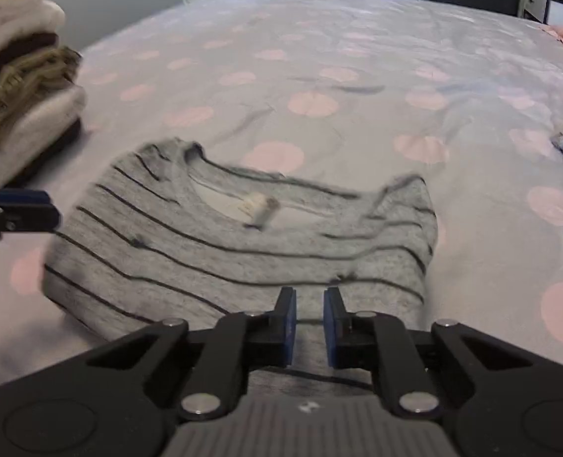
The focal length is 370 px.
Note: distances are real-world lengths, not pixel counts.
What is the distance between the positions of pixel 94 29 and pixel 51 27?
5.950ft

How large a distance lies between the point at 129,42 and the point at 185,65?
1.401ft

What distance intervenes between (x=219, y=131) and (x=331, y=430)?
466mm

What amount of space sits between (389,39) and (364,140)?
0.511 m

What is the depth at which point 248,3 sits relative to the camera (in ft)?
4.007

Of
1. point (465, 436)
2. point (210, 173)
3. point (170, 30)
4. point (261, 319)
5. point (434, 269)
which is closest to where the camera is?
point (465, 436)

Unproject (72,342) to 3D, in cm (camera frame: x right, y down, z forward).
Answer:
(-17.5, 9.6, 26.5)

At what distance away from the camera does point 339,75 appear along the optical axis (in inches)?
24.02

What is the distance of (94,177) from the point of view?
1.394 ft

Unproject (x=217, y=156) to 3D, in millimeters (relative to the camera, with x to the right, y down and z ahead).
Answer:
(-77, -86, 437)

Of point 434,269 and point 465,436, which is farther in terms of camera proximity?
point 434,269

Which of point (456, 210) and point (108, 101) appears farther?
point (108, 101)

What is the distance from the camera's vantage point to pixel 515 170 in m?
0.385

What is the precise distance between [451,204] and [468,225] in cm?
3.4

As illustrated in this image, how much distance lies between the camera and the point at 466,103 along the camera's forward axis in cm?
51.5

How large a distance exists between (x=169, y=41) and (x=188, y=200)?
79.6 cm

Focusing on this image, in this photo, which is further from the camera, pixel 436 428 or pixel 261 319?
pixel 261 319

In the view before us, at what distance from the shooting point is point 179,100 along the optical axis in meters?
0.573

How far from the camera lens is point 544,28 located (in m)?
0.997

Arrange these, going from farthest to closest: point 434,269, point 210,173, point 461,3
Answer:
1. point 461,3
2. point 210,173
3. point 434,269

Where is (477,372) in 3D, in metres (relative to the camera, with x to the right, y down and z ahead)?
(0.038, 0.029, 0.062)

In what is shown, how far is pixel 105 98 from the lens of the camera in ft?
2.040

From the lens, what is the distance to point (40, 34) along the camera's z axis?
0.399 meters
